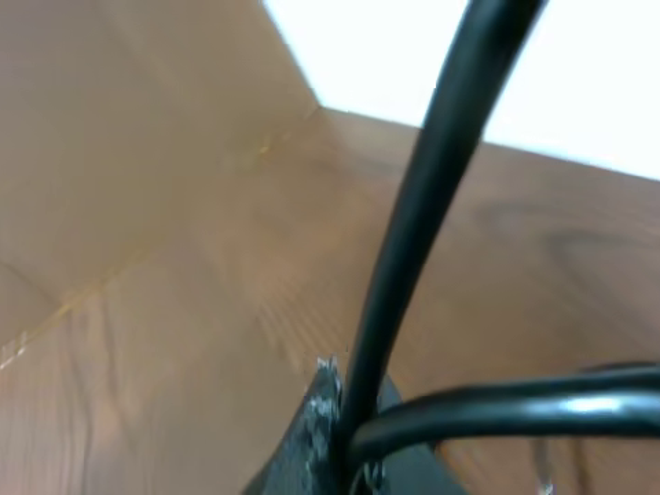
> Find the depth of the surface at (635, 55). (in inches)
12.7 inches.
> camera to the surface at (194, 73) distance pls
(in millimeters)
764 millimeters.
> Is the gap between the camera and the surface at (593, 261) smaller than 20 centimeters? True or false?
False.
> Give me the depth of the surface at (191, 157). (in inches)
32.0 inches.
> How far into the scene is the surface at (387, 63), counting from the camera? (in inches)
23.9 inches.
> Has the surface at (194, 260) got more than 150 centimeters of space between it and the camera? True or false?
False.
